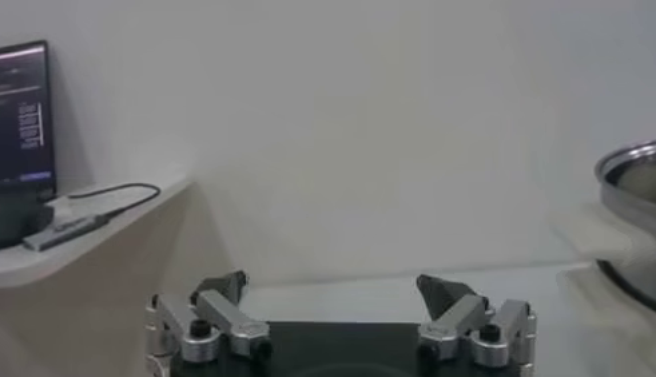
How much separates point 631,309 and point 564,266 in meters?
0.356

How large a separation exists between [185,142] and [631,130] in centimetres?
65.5

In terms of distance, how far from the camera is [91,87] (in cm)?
71.8

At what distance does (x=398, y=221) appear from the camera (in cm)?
68.0

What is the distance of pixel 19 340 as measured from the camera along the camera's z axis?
849mm

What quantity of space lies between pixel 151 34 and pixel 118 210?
0.323 m

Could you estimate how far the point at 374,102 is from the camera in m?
0.651

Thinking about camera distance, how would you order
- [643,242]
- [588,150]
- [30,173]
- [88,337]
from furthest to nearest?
[88,337] > [30,173] > [588,150] > [643,242]

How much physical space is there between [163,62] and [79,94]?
0.166 meters

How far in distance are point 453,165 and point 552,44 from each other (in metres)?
0.208

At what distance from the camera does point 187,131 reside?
70.6cm

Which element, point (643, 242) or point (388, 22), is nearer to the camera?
point (643, 242)

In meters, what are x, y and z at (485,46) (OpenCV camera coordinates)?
(0.219, -0.198, 0.614)

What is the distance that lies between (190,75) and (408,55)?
0.338 m

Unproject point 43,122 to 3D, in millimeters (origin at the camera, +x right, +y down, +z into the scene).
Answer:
(-469, -109, 704)

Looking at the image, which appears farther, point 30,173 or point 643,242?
point 30,173

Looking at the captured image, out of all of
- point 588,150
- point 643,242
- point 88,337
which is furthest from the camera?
point 88,337

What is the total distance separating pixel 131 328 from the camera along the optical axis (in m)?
0.799

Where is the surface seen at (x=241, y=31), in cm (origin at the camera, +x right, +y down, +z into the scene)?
(-13.3, -23.9, 66.1)

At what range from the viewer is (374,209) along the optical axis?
68.2 cm

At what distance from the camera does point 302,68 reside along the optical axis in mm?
658

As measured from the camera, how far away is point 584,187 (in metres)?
0.631

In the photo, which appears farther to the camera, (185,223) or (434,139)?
(185,223)
